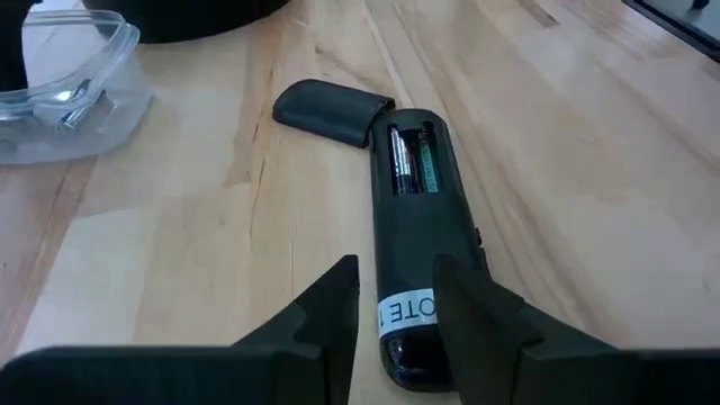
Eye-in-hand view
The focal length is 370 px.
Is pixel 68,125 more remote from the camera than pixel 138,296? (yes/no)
Yes.
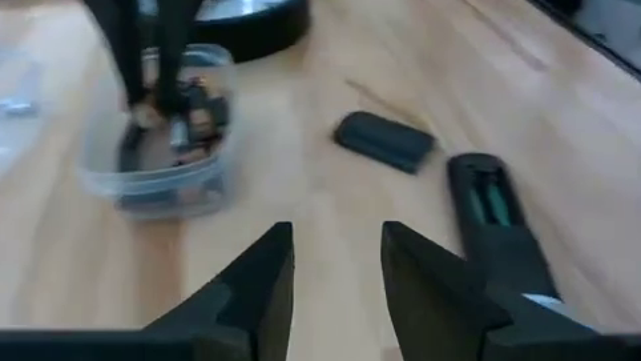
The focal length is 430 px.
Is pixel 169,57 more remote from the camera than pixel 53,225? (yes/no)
No.
